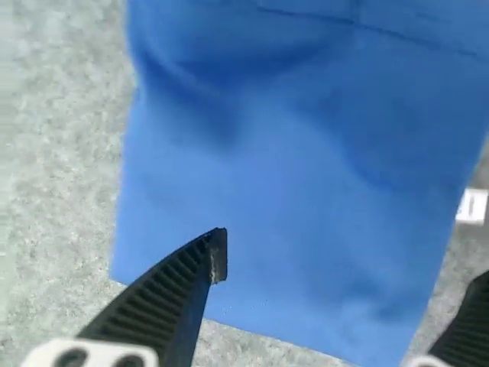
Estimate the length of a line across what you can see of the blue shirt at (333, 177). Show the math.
Physical size ~ 16.5 cm
Opposite edges: (123, 164), (465, 186)
Size in pixels = sqrt((465 - 123)**2 + (186 - 164)**2) = 343 px
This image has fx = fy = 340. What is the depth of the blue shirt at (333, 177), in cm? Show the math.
Distance from the camera = focal length * physical size / size in pixels = 340 * 16.5 / 343 = 16.4 cm
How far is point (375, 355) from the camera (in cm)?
19.5
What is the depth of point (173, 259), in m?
0.110
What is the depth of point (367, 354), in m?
0.195
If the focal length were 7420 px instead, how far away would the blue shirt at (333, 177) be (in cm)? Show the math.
Distance from the camera = focal length * physical size / size in pixels = 7420 * 16.5 / 343 = 356.9 cm
